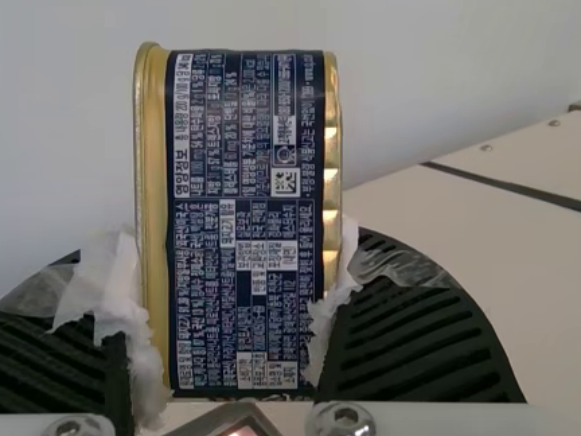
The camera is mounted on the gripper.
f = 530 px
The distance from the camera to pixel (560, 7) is 72.8 centimetres.
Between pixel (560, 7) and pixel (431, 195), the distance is 39.7 centimetres.
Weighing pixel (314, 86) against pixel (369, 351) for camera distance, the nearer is pixel (369, 351).
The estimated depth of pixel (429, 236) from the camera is 46.3 centimetres.
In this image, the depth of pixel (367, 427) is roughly 6.7 centimetres.
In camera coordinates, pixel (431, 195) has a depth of 53.6 centimetres.
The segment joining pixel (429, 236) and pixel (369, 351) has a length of 38.8 centimetres.
